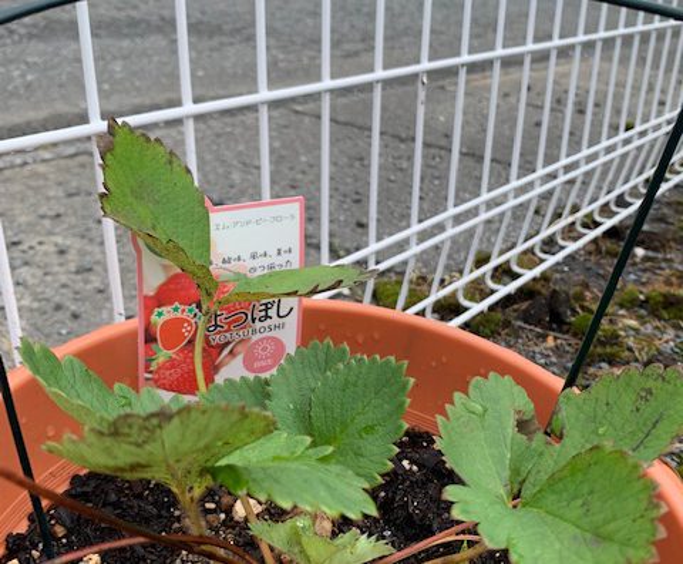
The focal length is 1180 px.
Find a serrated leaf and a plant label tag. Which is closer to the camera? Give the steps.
Serrated leaf: at (165, 443), depth ≈ 36.7 cm
Plant label tag: at (235, 319), depth ≈ 54.3 cm
Depths: 36.7 < 54.3
Closer: serrated leaf
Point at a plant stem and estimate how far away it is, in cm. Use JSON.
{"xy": [201, 349], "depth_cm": 48.6}
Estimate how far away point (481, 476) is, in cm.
41.3
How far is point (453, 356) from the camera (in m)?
0.570
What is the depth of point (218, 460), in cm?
39.2
